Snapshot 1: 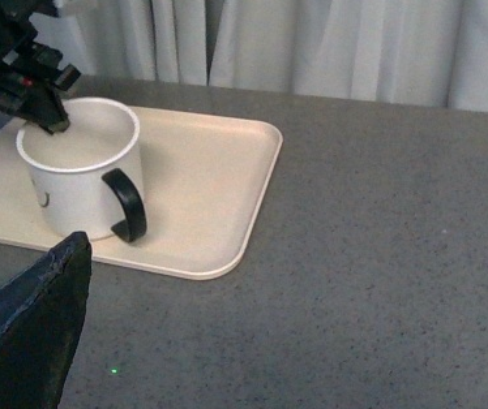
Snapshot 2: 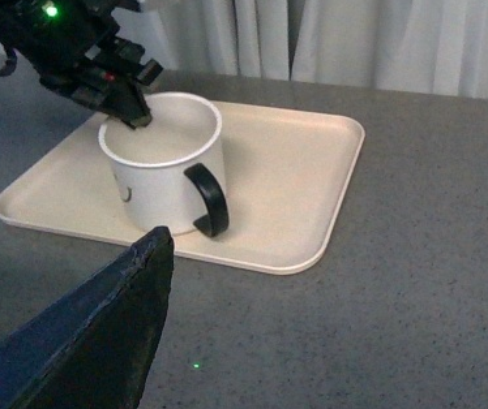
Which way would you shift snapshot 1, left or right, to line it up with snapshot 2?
right
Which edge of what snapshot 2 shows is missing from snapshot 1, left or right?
left
